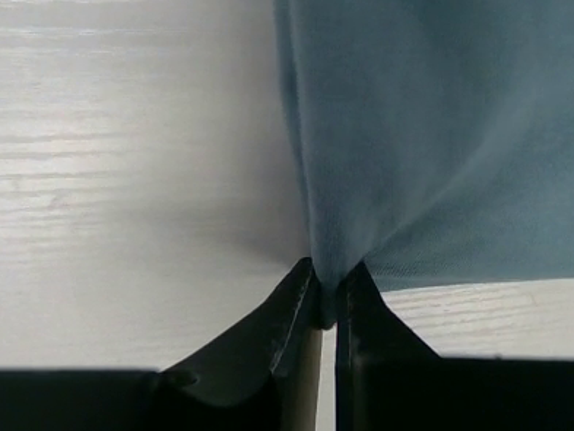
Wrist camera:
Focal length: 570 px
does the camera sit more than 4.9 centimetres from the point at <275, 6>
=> Yes.
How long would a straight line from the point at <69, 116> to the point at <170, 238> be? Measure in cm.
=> Roughly 3.7 centimetres.
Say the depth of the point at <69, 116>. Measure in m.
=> Roughly 0.126 metres.
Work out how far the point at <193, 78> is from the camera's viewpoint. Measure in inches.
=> Roughly 4.9 inches.
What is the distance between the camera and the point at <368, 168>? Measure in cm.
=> Roughly 14.1 centimetres.
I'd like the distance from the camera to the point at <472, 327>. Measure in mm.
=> Roughly 172 millimetres.
